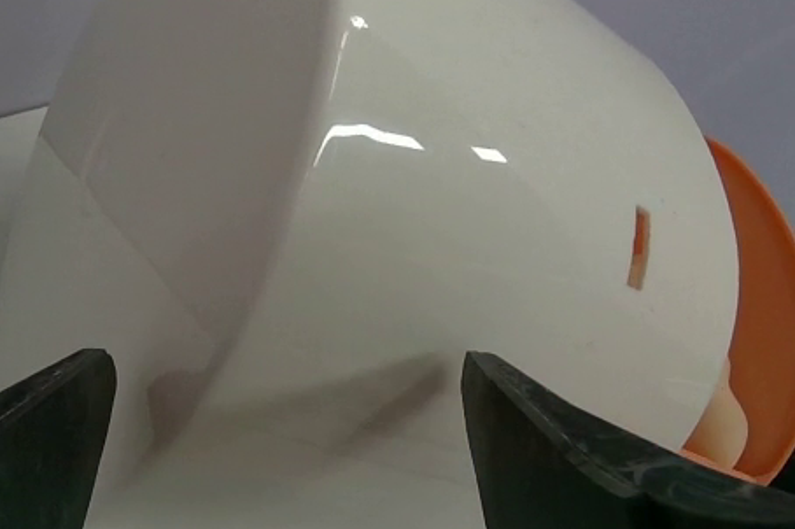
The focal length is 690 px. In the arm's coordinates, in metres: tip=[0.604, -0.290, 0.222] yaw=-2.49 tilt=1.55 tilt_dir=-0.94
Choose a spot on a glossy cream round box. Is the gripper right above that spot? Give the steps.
Glossy cream round box: pixel (428, 212)
Going straight down, the gripper lands at: (284, 366)
Error right in the picture: about 0.007 m
Error up in the picture: about 0.020 m
Picture right, in the arm's axes = (cos(yaw), sin(yaw)) = (cos(-2.49), sin(-2.49)) = (-0.795, -0.606)
Picture up, in the arm's axes = (-sin(yaw), cos(yaw)) = (0.606, -0.795)
Move = error right * picture right + error up * picture up = 0.007 * (-0.795, -0.606) + 0.020 * (0.606, -0.795) = (0.007, -0.020) m
New position = tip + move = (0.604, -0.290) + (0.007, -0.020) = (0.611, -0.310) m
Distance to move = sqrt(0.007^2 + (-0.020)^2) = 0.021 m
Lined up (within 0.02 m)? 0.021 >= 0.02, so no
